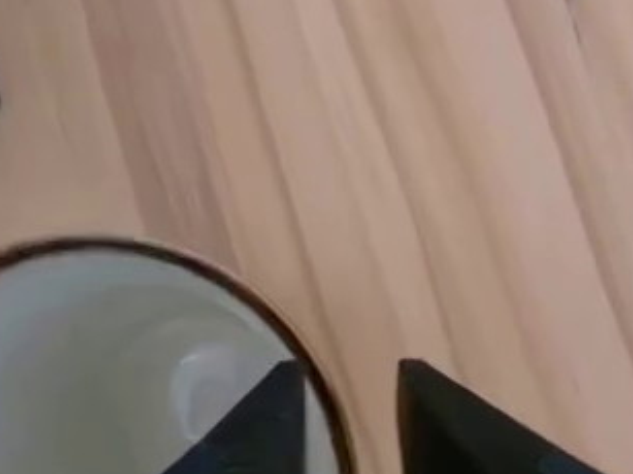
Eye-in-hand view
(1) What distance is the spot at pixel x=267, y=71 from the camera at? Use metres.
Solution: Its depth is about 0.245 metres.
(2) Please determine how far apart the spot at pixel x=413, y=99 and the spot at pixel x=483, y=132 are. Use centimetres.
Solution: Somewhere around 2.8 centimetres.
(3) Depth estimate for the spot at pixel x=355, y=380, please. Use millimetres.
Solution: I'd estimate 226 millimetres.
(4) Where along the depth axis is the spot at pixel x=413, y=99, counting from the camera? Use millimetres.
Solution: I'd say 243 millimetres.
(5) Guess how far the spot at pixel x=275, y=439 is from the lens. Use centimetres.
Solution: Somewhere near 7.4 centimetres.
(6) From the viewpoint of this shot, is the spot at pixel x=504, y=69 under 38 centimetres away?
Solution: Yes
